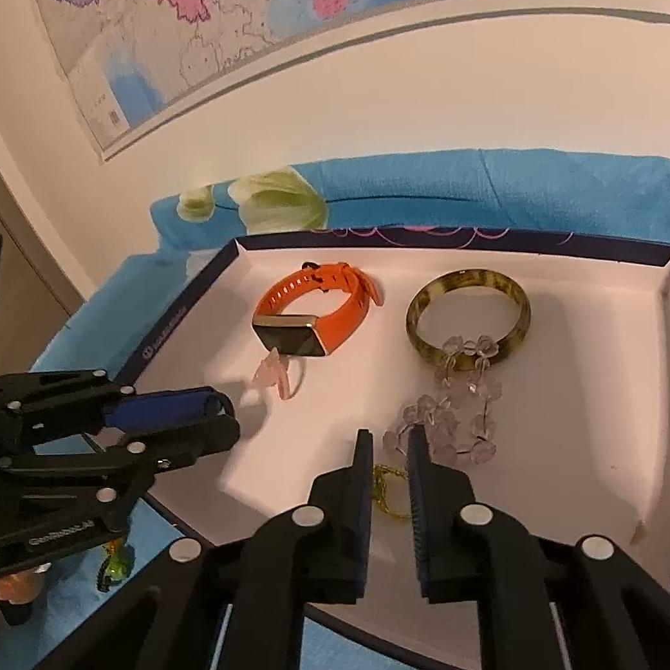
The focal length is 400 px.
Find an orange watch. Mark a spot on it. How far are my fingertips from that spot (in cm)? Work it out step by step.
Where the fingertips would meet: at (389, 452), depth ~ 12.9 cm
Orange watch: at (296, 335), depth ~ 19.7 cm
Ahead = object depth - fingertip depth = 19.7 - 12.9 = 6.8 cm
Right of the fingertips ~ -4.7 cm
Down from the fingertips ~ -4.1 cm
Straight-line distance = sqrt(ahead**2 + right**2 + down**2) = sqrt(6.8**2 + (-4.7)**2 + (-4.1)**2) = 9.2 cm
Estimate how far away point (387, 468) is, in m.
0.15
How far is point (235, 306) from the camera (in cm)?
26.6
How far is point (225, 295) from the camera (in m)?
0.28
